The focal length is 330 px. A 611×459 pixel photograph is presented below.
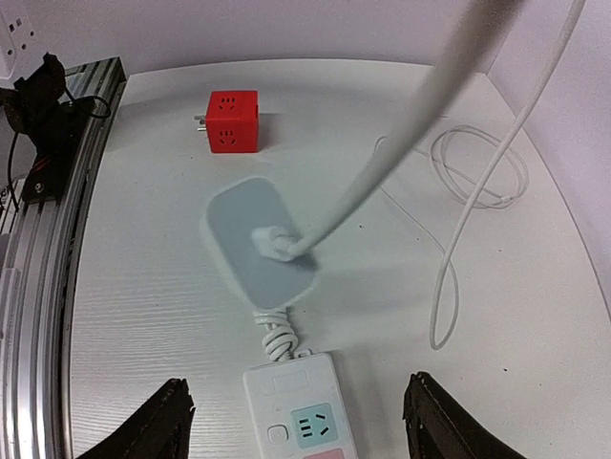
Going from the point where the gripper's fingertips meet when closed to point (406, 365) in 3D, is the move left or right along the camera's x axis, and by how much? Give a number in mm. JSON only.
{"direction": "right", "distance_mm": 107}

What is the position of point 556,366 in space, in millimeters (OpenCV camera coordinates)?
(316, 168, 293)

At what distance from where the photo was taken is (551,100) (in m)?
0.436

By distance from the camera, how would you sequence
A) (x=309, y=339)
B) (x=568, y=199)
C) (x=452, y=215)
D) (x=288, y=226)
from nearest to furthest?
(x=309, y=339), (x=288, y=226), (x=452, y=215), (x=568, y=199)

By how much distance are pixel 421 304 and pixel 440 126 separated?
0.294 m

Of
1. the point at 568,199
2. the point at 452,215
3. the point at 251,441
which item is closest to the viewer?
the point at 251,441

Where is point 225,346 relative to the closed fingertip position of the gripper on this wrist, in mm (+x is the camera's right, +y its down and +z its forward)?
(-69, 59, 203)

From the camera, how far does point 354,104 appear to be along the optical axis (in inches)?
18.67

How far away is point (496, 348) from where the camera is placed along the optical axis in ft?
1.004

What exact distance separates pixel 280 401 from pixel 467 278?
0.248 meters

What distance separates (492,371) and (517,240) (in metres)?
0.184

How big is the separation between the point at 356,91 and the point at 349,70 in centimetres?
6.3

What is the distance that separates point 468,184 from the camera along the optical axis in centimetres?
41.5

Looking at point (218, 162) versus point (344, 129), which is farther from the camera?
point (344, 129)

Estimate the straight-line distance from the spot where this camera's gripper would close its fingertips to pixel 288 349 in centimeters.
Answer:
20.3

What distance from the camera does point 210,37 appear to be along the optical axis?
1.563 feet

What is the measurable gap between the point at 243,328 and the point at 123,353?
12.8 centimetres

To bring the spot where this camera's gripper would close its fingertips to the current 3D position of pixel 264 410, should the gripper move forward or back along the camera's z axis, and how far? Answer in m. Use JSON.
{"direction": "forward", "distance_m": 0.150}

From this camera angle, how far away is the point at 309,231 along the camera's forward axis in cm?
35.8

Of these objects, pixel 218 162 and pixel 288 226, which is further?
pixel 218 162

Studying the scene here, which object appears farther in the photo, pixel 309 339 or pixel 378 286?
pixel 378 286

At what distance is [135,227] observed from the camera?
1.151ft

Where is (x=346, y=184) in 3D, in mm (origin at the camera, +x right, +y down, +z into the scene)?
(58, -56, 398)

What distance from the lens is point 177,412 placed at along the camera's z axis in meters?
0.082

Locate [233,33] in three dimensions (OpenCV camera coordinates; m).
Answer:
(-0.110, -0.329, 0.477)

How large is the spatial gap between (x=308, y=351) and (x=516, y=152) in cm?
46.2

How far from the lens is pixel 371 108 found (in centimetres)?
47.2
